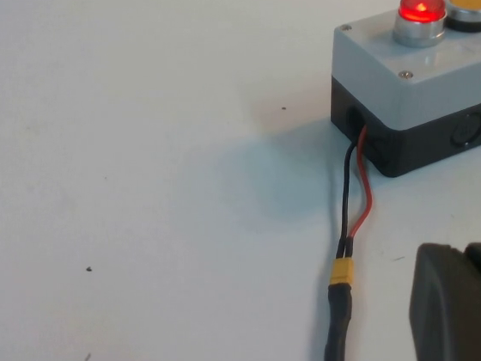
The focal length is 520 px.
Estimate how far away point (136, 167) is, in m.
0.333
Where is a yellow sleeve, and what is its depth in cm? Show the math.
Pixel: (341, 272)
Endpoints: (331, 271), (353, 271)
Size in the image = 353 − 331 = 22 px
True size ≈ 1.0 cm
Distance = focal length × true size ÷ size in the image = 520 × 1.0 ÷ 22 = 23.6 cm
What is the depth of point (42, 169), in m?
0.340
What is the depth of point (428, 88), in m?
0.267
